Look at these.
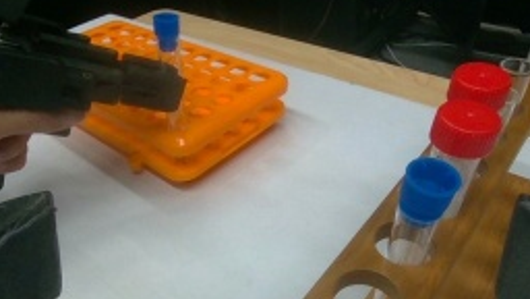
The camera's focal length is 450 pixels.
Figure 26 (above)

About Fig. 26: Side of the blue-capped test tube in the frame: right.
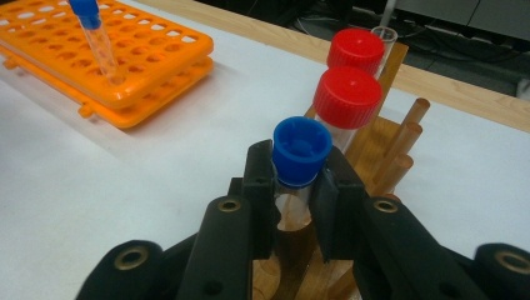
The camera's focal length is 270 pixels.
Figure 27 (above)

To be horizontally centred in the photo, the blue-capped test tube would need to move right.
